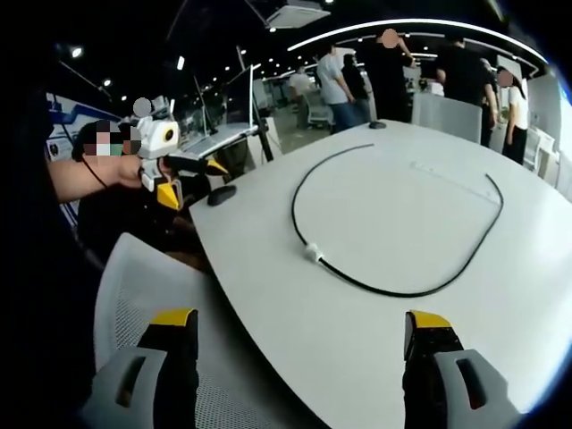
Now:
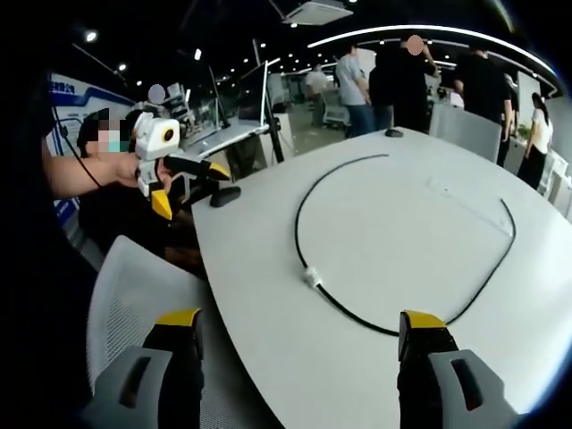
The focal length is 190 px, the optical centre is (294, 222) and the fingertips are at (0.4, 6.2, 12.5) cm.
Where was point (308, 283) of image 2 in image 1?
[311, 259]
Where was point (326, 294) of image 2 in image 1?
[329, 266]
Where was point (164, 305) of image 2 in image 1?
[168, 298]
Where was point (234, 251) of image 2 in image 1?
[236, 241]
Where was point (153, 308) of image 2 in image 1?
[158, 302]
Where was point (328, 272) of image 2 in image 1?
[328, 248]
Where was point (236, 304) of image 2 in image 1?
[242, 288]
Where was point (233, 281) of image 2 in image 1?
[237, 267]
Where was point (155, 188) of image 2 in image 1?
[160, 182]
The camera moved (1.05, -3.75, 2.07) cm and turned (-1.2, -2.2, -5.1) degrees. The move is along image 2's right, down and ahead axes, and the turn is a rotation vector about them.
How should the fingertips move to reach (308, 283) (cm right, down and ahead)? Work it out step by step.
Same point in image 1: (311, 259)
Lens distortion: too large to triangulate
Depth ~ 28.4 cm
Right of the camera ~ 2.3 cm
Down from the camera ~ 9.5 cm
Offset = (right, down, depth) - fingertips = (2.3, 9.5, 28.4) - (0.4, 6.2, 12.5) = (1.9, 3.3, 15.9) cm
Would the fingertips close on that exact spot? no
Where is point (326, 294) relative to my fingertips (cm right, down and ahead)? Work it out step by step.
Same point in image 1: (329, 266)
Lens distortion: too large to triangulate
Depth ~ 25.9 cm
Right of the camera ~ 4.7 cm
Down from the camera ~ 10.5 cm
Offset = (right, down, depth) - fingertips = (4.7, 10.5, 25.9) - (0.4, 6.2, 12.5) = (4.3, 4.3, 13.4) cm
Would the fingertips close on that exact spot? no
